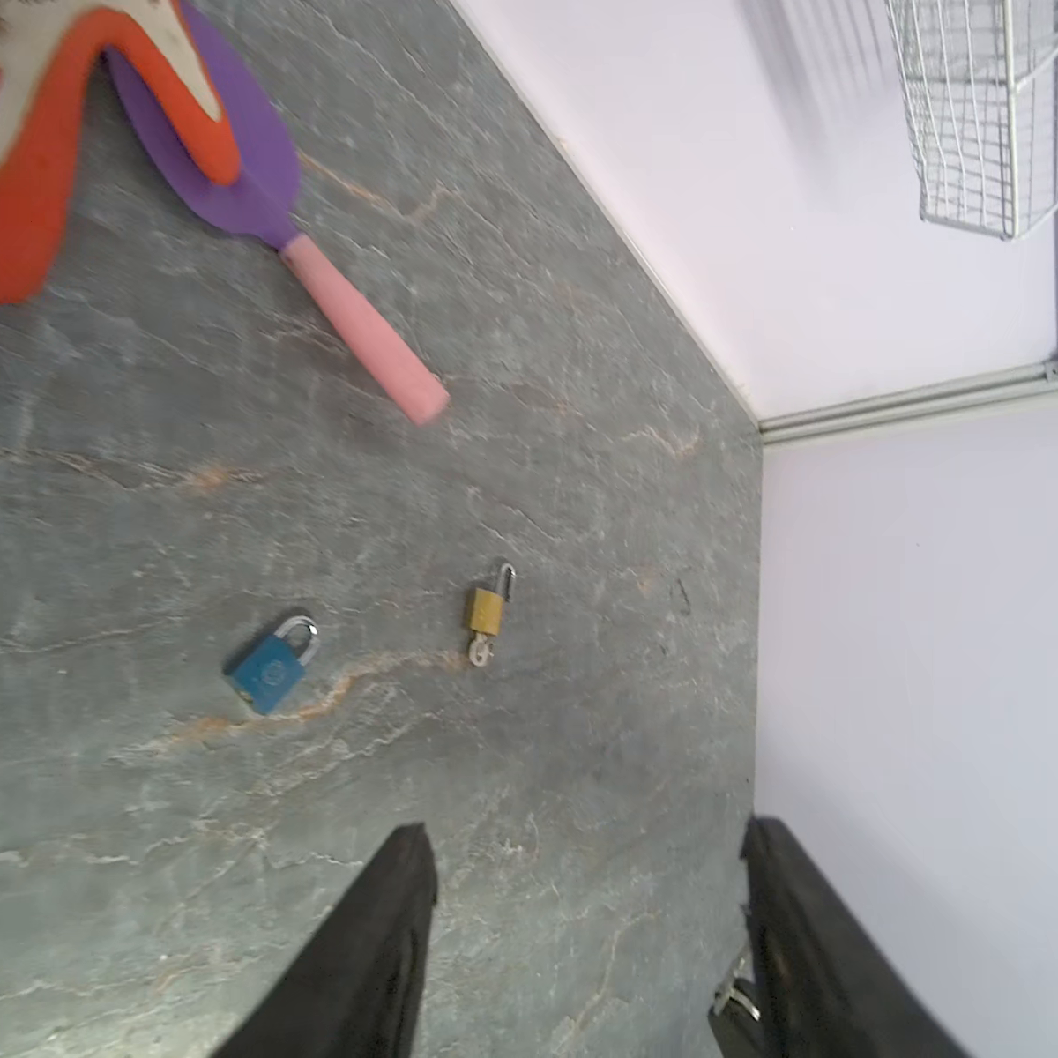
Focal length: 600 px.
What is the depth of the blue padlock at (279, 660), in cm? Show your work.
Real span ≈ 4.5 cm
Edge pixels: (243, 697), (315, 625)
Span in the image = √((315 − 243)² + (697 − 625)²) = 102 px
Depth = focal length × real span ÷ span in the image = 600 × 4.5 ÷ 102 = 26.5 cm
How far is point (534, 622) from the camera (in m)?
0.43
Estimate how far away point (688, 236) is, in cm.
62.6
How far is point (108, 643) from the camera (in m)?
0.23
